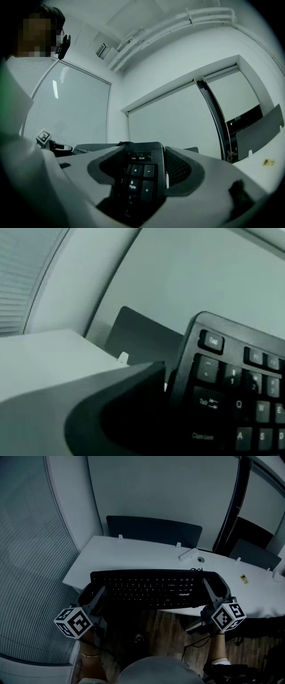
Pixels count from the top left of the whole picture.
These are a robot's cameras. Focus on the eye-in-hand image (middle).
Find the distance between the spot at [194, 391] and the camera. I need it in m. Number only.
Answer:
0.104
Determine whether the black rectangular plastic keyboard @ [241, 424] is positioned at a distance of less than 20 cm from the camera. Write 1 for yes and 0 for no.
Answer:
1
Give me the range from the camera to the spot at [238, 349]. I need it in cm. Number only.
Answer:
10.0
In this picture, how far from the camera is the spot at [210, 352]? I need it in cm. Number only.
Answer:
10.5
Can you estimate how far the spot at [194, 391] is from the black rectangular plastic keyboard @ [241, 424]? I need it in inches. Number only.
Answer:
1.4
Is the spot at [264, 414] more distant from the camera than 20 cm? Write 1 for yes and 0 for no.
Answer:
0
